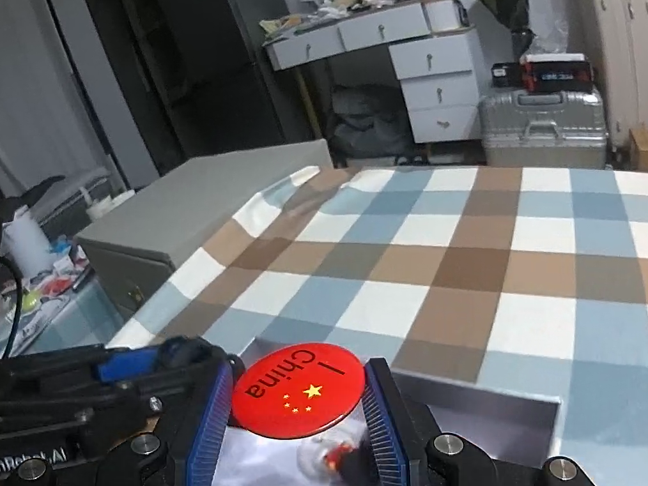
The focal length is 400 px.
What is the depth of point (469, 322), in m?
0.278
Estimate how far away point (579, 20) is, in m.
1.219
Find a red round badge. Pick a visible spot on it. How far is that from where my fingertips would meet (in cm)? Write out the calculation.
Where the fingertips would meet: pixel (301, 374), depth ~ 12.9 cm
Red round badge: pixel (300, 388), depth ~ 11.2 cm
Ahead = object depth - fingertip depth = 11.2 - 12.9 = -1.7 cm
Right of the fingertips ~ 0.0 cm
Down from the fingertips ~ 0.0 cm
Total distance = sqrt(ahead**2 + right**2 + down**2) = sqrt((-1.7)**2 + 0.0**2 + 0.0**2) = 1.7 cm
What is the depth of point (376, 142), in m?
1.839
